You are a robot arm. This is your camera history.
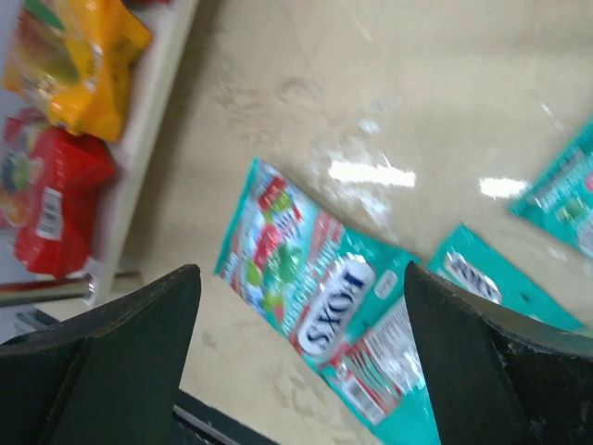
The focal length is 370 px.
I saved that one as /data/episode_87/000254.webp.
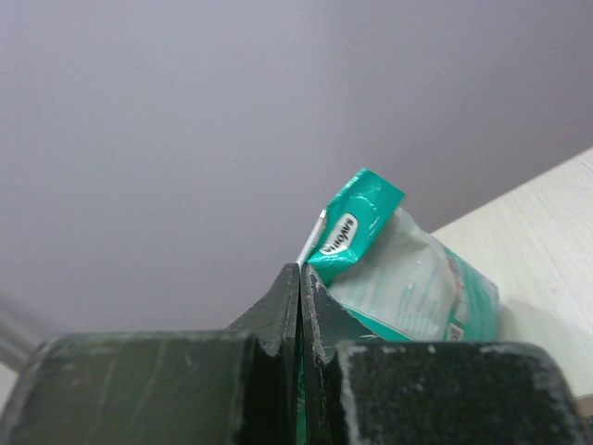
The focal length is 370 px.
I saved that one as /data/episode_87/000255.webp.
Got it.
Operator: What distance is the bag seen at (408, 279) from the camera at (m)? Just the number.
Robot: 0.174
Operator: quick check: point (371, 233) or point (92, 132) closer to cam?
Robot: point (371, 233)
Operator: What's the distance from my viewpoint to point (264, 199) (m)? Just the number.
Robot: 0.527
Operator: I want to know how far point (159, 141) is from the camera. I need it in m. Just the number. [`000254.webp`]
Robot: 0.450
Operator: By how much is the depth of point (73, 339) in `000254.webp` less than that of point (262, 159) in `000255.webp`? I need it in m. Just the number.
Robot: 0.427
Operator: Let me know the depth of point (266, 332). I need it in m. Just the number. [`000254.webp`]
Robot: 0.364
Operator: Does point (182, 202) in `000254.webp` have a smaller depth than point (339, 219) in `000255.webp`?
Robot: No
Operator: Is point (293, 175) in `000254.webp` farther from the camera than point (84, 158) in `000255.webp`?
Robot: No
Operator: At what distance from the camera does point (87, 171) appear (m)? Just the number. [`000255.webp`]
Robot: 0.545
